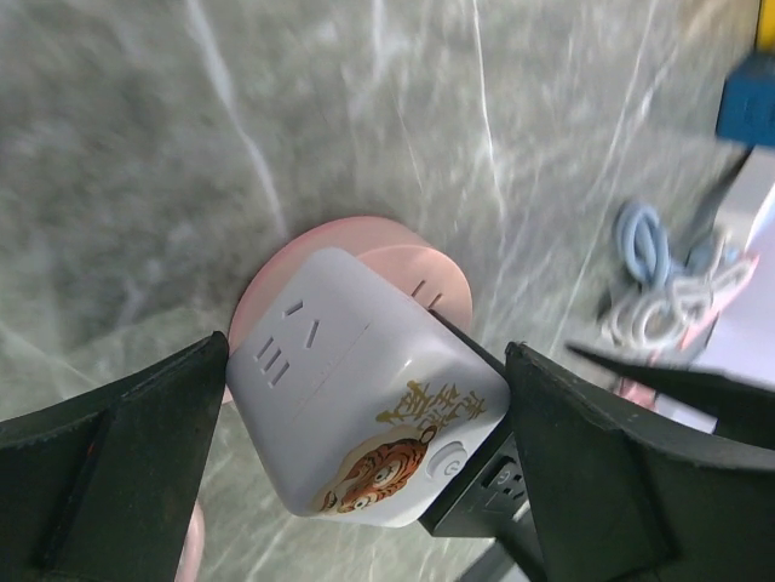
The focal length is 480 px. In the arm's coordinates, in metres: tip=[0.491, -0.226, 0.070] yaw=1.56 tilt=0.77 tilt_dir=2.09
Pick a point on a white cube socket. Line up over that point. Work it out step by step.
White cube socket: pixel (363, 400)
Where the gripper would land: (366, 350)
Gap right in the picture: about -0.024 m
Gap up in the picture: about 0.015 m, ignoring height (the point only appears below the landing spot because of the viewpoint)
Picture right, in the arm's axes = (cos(yaw), sin(yaw)) = (cos(1.56), sin(1.56)) = (0.011, 1.000)
Picture up, in the arm's axes = (-sin(yaw), cos(yaw)) = (-1.000, 0.011)
Move = gap right * picture right + gap up * picture up = -0.024 * (0.011, 1.000) + 0.015 * (-1.000, 0.011) = (-0.015, -0.024) m
Target = tip + move = (0.491, -0.226) + (-0.015, -0.024) = (0.476, -0.250) m
Distance to move = sqrt((-0.015)^2 + (-0.024)^2) = 0.028 m
Lined up before moving (within 0.02 m)? 0.028 >= 0.02, so no
